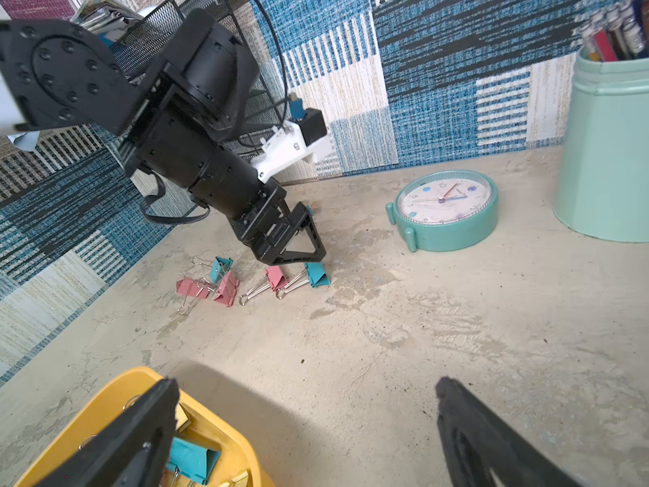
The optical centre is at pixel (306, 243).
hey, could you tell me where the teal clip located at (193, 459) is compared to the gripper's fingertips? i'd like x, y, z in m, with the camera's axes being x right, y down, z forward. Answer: (-0.107, 0.141, 0.162)
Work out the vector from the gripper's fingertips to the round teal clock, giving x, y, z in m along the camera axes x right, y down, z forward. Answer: (0.175, -0.086, 0.258)
